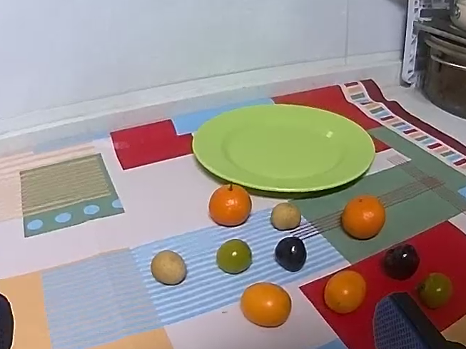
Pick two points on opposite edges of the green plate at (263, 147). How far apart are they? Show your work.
Physical span ≈ 21.6 cm
Opposite edges: (193, 148), (374, 148)
Span in pixels = 374 - 193 = 181 px
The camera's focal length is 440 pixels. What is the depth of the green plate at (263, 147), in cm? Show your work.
Depth = focal length · physical span / span in pixels = 440 · 21.6 / 181 = 52.5 cm
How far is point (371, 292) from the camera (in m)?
0.323
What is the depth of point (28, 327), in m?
0.312
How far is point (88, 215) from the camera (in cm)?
44.1
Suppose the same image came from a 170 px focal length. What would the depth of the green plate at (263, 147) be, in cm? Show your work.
Depth = focal length · physical span / span in pixels = 170 · 21.6 / 181 = 20.3 cm
